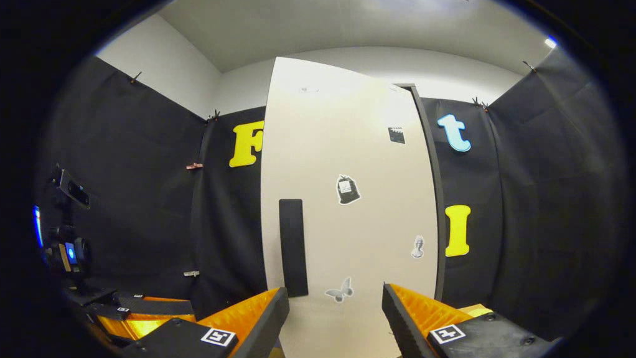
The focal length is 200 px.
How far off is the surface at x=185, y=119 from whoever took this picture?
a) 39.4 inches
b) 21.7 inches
a
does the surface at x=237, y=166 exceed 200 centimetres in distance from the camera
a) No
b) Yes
a
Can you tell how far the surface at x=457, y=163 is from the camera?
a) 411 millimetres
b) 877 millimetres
b
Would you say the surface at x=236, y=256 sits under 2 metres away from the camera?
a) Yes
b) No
a
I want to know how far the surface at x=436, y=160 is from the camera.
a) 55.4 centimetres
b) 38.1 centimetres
b
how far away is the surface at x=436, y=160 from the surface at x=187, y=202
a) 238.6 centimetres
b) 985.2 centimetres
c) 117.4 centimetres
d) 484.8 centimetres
c
